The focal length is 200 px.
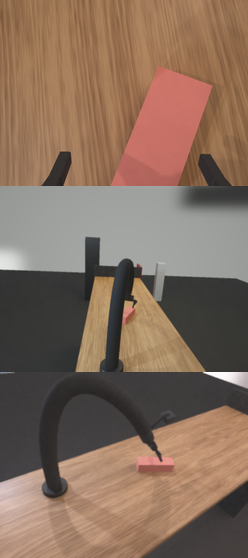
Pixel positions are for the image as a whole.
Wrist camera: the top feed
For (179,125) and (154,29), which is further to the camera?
(154,29)

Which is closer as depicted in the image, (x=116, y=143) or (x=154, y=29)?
(x=116, y=143)

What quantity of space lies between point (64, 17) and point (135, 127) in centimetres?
16.5

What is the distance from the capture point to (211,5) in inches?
9.43

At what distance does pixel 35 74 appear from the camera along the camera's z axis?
0.238m

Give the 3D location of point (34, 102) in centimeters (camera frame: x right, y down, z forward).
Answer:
(-10.2, 1.0, 23.2)

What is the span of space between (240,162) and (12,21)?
30.5 centimetres

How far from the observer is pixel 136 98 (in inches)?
8.86

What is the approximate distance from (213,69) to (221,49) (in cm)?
2.5

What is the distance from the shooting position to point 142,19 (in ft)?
0.794

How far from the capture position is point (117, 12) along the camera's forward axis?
9.68 inches

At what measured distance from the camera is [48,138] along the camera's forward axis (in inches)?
8.80

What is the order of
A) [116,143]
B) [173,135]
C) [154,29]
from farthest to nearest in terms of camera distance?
1. [154,29]
2. [116,143]
3. [173,135]

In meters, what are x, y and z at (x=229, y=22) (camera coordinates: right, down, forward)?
(0.122, -0.081, 0.234)

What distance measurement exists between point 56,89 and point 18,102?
1.81 inches

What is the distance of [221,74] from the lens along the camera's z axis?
224mm

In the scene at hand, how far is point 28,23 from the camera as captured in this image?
9.88 inches
